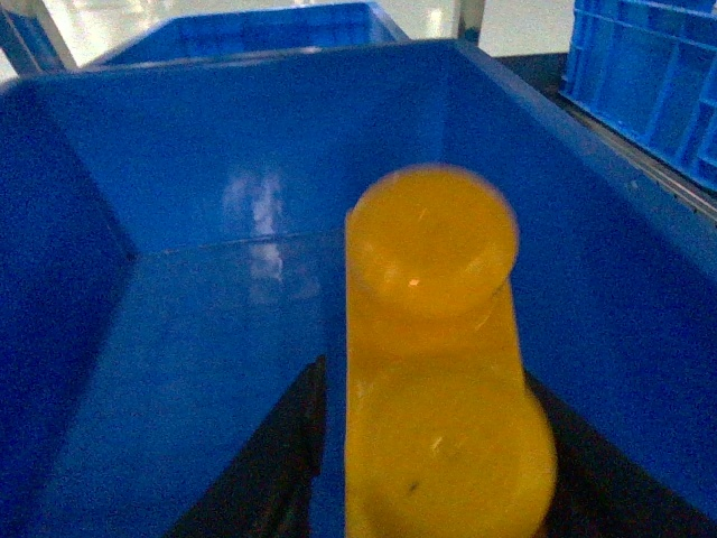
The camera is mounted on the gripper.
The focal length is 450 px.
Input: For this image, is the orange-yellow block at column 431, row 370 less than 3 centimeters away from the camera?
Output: No.
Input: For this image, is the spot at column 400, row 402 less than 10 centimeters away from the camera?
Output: Yes.
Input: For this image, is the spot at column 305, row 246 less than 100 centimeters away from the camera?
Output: Yes.
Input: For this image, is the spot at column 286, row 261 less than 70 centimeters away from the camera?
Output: Yes.
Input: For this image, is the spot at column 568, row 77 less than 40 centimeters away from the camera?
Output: No.
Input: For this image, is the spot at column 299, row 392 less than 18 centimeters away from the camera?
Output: Yes.
